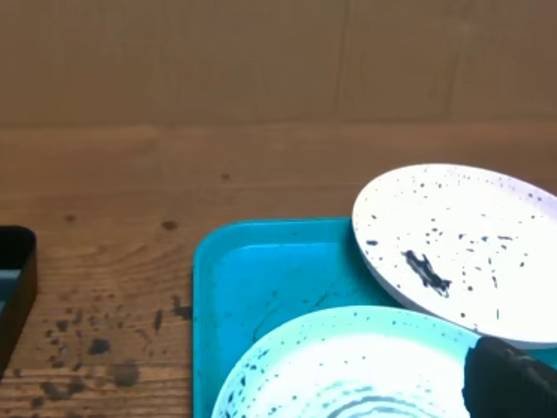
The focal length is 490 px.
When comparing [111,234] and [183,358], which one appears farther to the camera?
[111,234]

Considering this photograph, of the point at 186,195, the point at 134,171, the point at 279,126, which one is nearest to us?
the point at 186,195

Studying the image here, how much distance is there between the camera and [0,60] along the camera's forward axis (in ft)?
1.766

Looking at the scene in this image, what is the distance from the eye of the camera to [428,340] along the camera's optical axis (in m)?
0.304

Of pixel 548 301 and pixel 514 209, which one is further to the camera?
pixel 514 209

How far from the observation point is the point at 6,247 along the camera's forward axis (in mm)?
332

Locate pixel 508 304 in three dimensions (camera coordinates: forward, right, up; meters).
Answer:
(0.347, 0.154, -0.064)

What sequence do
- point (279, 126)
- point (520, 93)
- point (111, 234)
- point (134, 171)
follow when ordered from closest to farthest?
point (111, 234)
point (134, 171)
point (279, 126)
point (520, 93)

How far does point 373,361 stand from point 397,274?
0.258ft

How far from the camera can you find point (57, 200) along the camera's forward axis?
0.442 m

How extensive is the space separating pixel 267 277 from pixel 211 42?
32.5cm

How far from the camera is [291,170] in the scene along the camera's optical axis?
51.4 cm

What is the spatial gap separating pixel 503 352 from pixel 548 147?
579mm

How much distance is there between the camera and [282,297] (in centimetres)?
34.7

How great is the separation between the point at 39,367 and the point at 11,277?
0.084m

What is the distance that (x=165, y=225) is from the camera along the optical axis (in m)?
0.417

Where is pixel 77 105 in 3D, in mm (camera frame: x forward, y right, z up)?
(579, -251, 129)

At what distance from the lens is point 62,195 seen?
0.450 m

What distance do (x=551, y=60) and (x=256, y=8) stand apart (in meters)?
0.376

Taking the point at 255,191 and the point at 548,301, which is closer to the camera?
the point at 548,301

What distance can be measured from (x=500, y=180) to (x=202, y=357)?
29.5cm

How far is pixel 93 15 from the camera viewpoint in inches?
20.79

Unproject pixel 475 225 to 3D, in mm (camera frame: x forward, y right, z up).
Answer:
(408, 157, -13)
